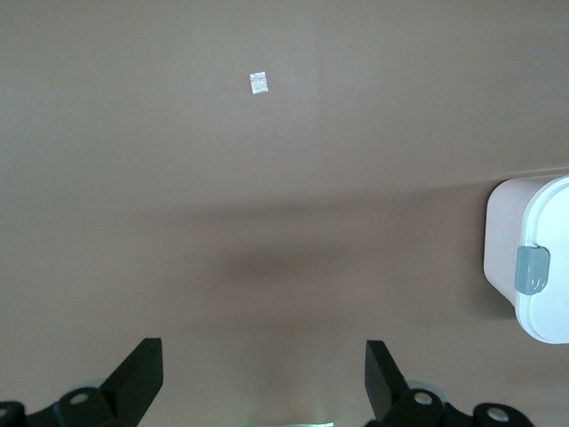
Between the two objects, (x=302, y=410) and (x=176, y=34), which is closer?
(x=176, y=34)

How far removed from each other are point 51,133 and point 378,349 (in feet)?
1.936

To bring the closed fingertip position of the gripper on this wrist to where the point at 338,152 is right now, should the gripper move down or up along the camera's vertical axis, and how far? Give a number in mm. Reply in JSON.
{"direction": "up", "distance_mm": 165}

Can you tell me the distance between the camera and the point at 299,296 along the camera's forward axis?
1.994 feet

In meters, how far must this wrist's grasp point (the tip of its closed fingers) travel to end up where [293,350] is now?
0.507

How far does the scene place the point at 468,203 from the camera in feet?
1.871

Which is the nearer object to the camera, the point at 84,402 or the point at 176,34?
the point at 84,402

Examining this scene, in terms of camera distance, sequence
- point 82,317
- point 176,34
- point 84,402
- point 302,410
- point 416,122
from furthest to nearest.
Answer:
point 302,410 > point 82,317 > point 416,122 > point 176,34 > point 84,402

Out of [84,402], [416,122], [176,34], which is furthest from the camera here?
[416,122]

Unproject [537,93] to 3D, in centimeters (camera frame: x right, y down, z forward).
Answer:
(38.8, -19.1, 52.9)

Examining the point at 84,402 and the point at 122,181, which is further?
the point at 122,181

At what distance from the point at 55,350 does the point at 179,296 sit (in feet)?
0.857

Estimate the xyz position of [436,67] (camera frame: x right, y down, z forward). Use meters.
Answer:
(0.224, -0.226, 0.515)

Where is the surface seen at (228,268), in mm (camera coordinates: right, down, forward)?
(-100, 87, 592)

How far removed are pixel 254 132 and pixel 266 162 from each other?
0.050 meters

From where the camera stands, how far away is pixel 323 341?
632 millimetres

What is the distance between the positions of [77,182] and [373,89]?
0.489 metres

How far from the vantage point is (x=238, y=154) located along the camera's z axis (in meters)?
0.543

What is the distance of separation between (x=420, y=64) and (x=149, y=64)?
0.403 meters

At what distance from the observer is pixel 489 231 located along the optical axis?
55.9cm

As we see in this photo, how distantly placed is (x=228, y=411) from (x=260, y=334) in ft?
0.602

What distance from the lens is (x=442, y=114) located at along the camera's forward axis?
53.3 cm

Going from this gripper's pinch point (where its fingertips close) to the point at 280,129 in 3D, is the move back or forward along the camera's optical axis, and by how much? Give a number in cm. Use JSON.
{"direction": "forward", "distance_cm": 37.0}

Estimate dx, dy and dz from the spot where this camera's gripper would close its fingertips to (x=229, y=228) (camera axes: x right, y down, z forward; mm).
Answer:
(-85, -44, 409)

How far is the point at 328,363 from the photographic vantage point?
2.116ft

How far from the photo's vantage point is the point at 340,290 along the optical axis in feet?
1.989

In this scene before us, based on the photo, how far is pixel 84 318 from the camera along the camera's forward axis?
61.3cm
